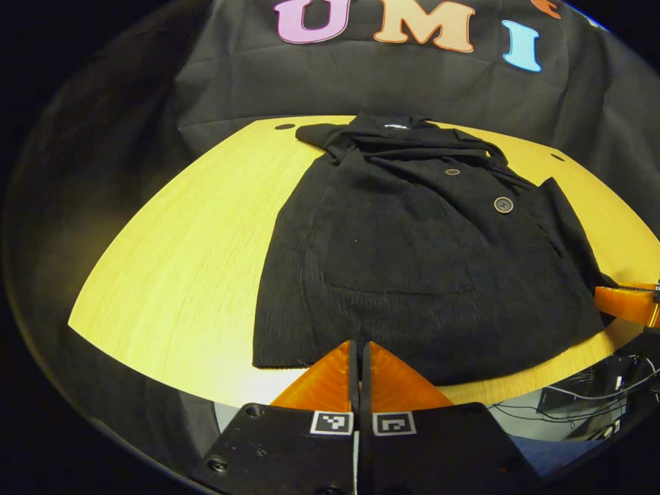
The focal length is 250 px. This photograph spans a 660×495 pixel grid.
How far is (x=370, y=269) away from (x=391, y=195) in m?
0.11

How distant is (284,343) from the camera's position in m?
0.14

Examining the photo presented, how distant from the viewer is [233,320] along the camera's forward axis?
0.15 metres

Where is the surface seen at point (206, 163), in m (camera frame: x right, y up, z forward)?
(-0.222, 0.163, 0.361)

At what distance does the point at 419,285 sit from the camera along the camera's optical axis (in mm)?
155

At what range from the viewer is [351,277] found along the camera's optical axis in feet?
0.55

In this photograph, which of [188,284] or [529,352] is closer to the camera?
[529,352]

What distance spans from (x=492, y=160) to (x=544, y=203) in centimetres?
13.7

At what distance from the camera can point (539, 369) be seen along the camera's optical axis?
95 mm

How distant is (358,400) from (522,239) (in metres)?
0.20

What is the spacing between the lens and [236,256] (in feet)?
0.64

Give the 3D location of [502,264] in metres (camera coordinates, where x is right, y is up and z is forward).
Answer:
(0.139, -0.017, 0.159)

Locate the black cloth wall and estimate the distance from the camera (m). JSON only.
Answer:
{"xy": [372, 81], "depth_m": 0.602}

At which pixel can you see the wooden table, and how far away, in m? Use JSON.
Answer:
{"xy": [181, 272], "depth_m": 0.184}

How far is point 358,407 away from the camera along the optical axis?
7.6 centimetres

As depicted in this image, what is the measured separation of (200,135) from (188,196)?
0.72 m

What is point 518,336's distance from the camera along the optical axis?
11.3 cm

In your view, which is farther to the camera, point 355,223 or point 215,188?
point 215,188

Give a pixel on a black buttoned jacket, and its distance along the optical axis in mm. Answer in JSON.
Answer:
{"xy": [409, 257], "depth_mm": 177}

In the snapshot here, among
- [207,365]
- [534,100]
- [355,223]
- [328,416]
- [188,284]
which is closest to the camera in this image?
[328,416]
